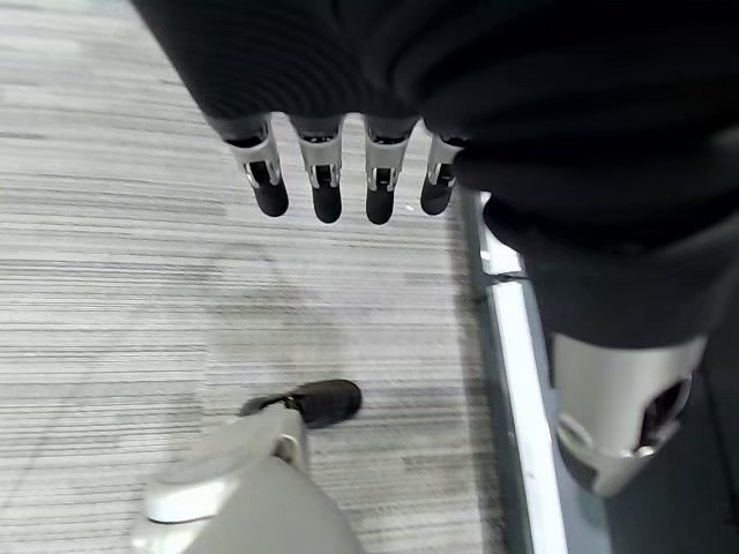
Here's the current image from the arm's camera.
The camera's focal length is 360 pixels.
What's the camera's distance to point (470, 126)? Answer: 6.2 centimetres
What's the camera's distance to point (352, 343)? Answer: 60.7 centimetres
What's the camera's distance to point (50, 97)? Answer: 61.3 centimetres
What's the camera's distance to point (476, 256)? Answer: 60.6 centimetres
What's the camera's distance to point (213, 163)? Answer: 64.2 centimetres
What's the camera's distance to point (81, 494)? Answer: 48.4 centimetres
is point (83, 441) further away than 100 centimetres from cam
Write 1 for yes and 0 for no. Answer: 0
